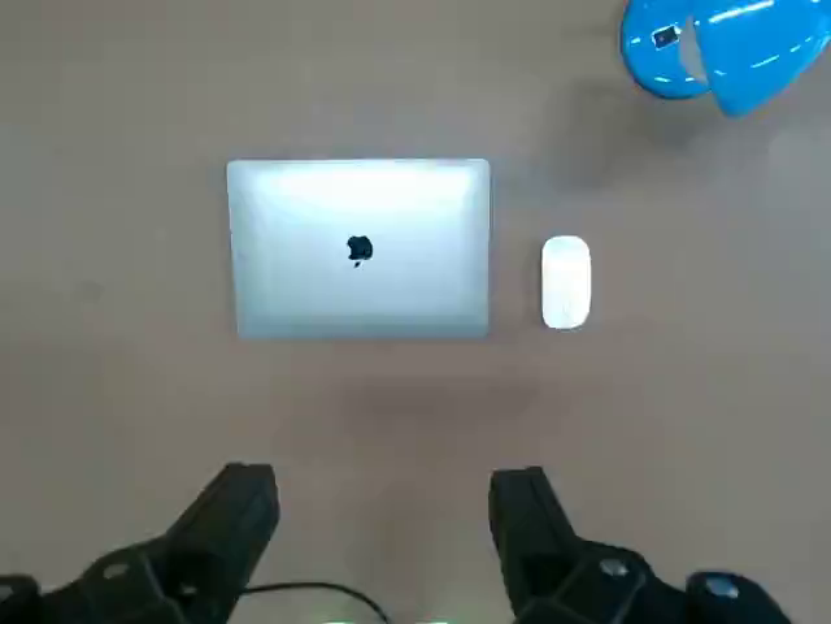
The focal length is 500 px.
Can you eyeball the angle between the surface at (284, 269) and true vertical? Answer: About 88 degrees.
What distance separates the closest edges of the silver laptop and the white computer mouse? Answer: About 62 mm.
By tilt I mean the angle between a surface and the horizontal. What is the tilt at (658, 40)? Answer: About 17 degrees.
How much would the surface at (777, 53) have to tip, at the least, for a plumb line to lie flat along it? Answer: About 67 degrees.
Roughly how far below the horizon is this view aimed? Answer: About 81 degrees.
